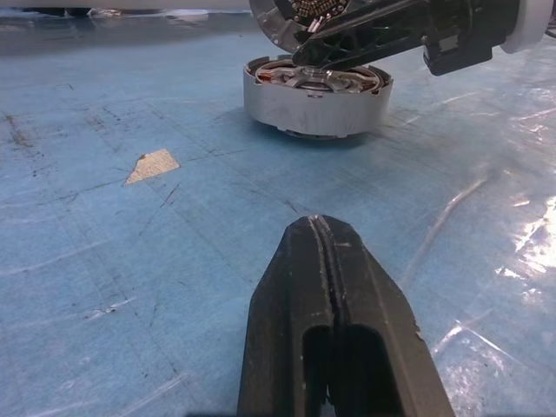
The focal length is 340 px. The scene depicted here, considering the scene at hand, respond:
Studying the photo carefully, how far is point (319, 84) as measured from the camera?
0.197m

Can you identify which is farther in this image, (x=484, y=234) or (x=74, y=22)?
(x=74, y=22)

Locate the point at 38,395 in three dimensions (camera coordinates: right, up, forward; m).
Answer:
(-0.059, -0.046, 0.085)

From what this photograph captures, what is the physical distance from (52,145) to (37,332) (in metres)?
0.134

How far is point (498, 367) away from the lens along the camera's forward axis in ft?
0.313

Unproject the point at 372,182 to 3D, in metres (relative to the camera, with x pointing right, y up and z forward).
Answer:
(0.048, 0.014, 0.174)

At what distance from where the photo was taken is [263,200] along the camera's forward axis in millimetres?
157

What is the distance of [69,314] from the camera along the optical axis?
104 mm

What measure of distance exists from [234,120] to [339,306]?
7.59 inches

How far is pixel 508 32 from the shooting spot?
6.36 inches

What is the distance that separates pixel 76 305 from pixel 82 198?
0.207 feet

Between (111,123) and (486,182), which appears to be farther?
(111,123)

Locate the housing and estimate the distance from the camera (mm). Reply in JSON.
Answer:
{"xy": [316, 91], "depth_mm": 186}

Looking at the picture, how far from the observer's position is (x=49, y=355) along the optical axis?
0.305 ft

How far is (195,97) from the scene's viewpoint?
267 mm

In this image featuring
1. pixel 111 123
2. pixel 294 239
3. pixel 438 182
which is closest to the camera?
pixel 294 239

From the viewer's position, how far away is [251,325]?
6.4 centimetres

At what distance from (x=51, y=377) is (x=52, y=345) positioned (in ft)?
0.033
